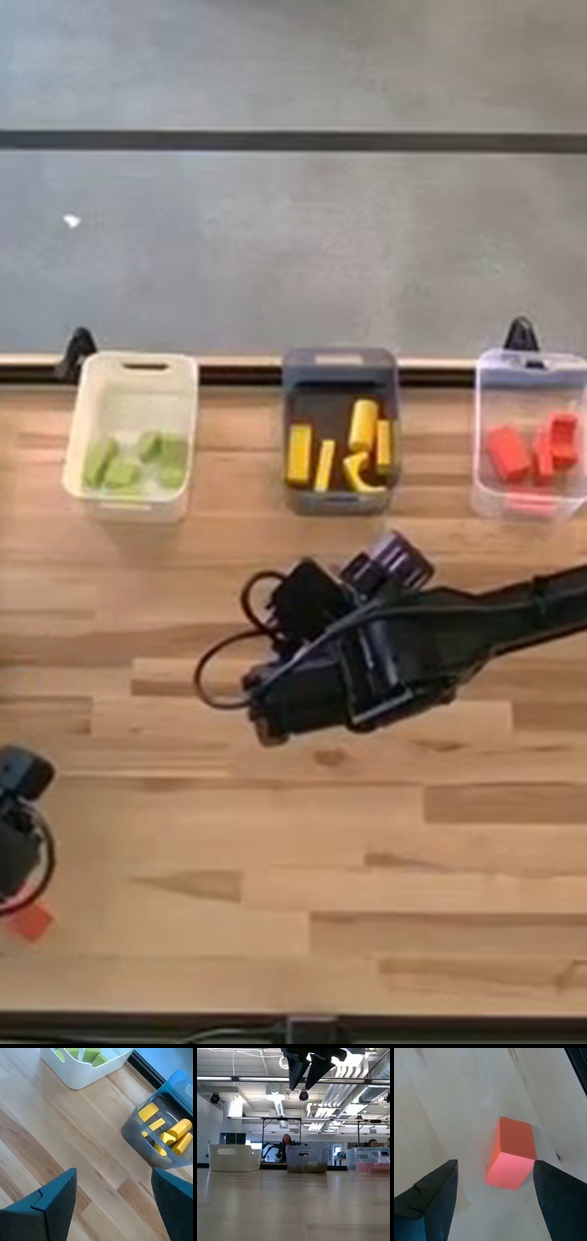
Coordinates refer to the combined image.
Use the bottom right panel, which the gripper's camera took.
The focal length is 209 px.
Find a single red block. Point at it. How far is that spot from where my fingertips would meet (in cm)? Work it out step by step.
Where the fingertips would meet: at (499, 1170), depth ≈ 11.0 cm
Single red block: at (511, 1153), depth ≈ 15.3 cm
Forward = object depth − fingertip depth = 15.3 − 11.0 = 4.3 cm
Right of the fingertips ≈ 1.3 cm
Down from the fingertips ≈ -0.5 cm
Straight-line distance = √(forward² + right² + down²) = √(4.3² + 1.3² + (-0.5)²) = 4.5 cm
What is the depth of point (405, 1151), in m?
0.17
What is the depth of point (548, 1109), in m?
0.19
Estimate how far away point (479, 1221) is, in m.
0.18
